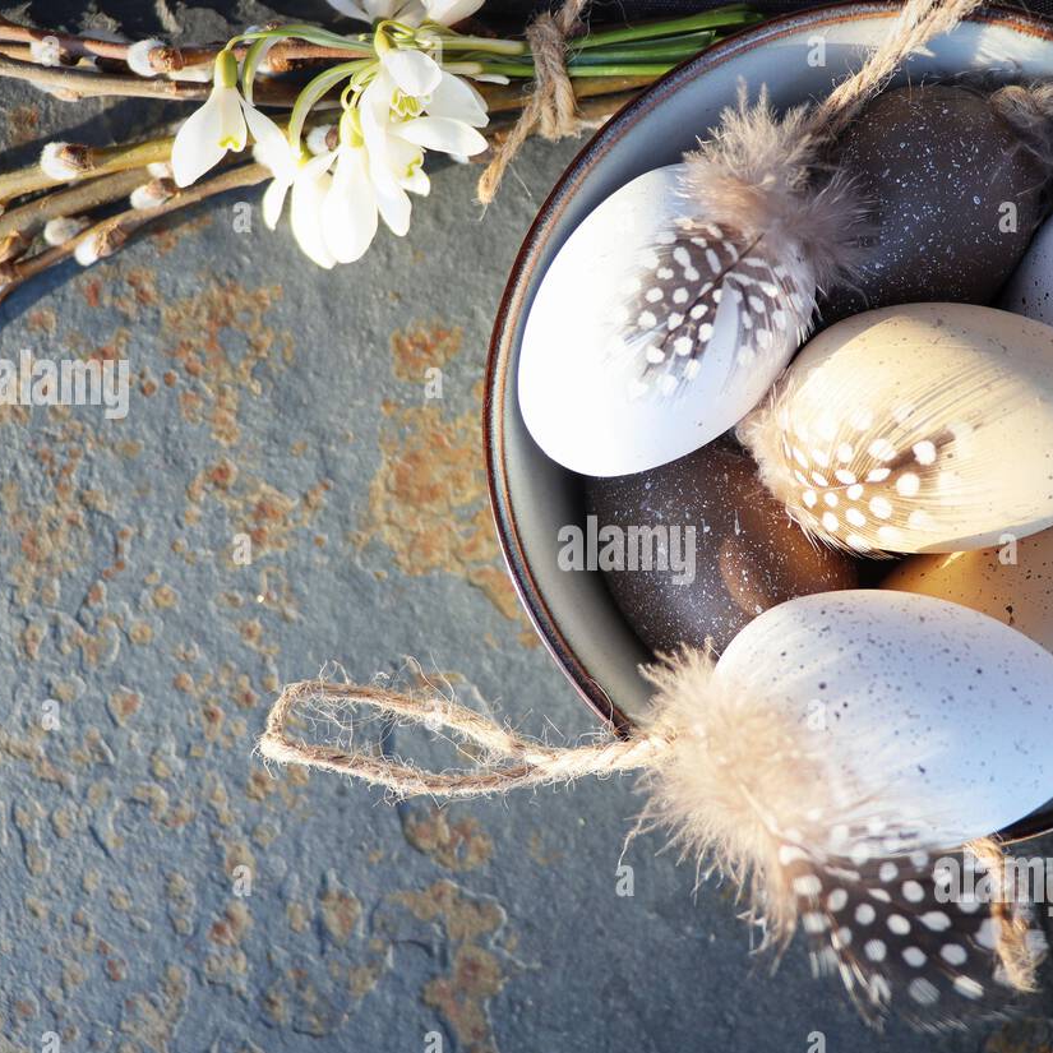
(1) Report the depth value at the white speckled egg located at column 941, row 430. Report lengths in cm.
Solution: Looks like 23.7 cm.
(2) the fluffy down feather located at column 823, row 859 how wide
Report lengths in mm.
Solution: My estimate is 26 mm.
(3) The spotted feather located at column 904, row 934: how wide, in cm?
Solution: About 2.7 cm, judging by the image.
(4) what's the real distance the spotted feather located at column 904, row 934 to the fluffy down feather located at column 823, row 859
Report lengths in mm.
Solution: About 18 mm apart.
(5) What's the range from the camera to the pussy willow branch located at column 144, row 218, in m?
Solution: That's 0.301 m.
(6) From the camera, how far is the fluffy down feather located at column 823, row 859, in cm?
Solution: 23.7 cm from the camera.
